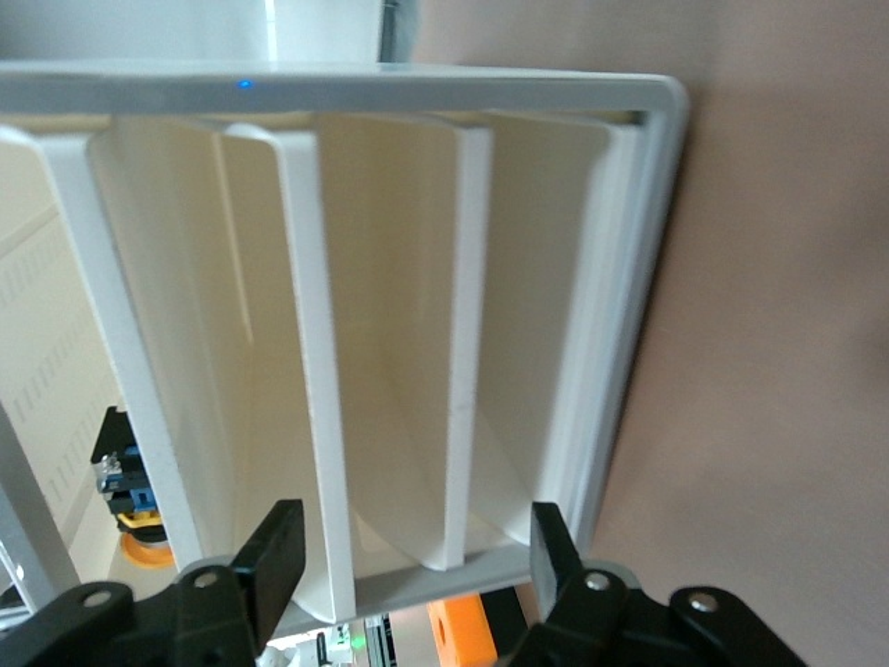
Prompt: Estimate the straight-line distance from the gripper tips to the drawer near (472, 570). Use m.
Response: around 0.182 m

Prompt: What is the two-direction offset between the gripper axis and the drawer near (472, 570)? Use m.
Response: right: 0.025 m and down: 0.092 m

